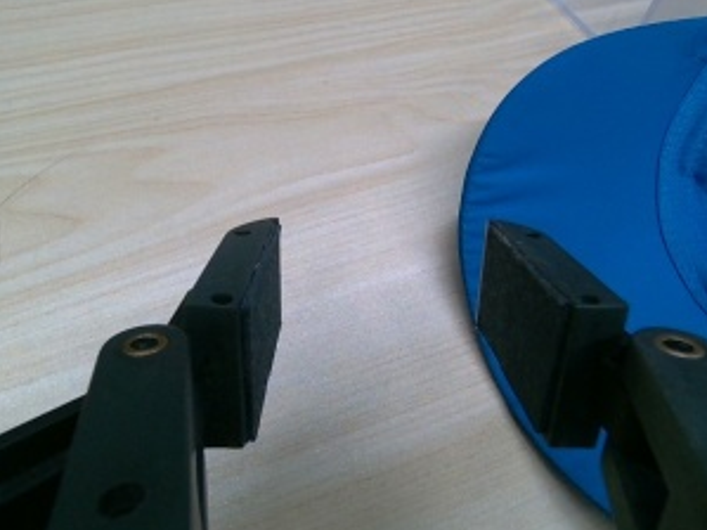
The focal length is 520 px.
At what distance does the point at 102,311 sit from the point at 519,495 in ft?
0.392

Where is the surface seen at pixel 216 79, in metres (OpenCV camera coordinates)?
(-0.053, -0.071, 0.196)

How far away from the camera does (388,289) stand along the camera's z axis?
153 millimetres

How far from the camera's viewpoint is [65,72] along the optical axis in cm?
19.1

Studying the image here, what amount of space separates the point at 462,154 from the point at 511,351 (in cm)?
10.7

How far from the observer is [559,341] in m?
0.079

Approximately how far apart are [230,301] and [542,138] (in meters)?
0.115

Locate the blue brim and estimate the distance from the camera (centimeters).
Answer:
(604, 181), 15.8 centimeters

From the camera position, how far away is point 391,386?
0.137 meters

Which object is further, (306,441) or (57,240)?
(57,240)

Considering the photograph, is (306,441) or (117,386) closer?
(117,386)

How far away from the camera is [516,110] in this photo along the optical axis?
5.90 inches

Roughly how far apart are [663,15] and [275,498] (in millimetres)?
225

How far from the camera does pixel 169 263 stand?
151 mm

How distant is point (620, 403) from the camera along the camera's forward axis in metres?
0.075

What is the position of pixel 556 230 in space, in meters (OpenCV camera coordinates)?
(0.061, -0.010, 0.154)

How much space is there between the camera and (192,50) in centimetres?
20.4
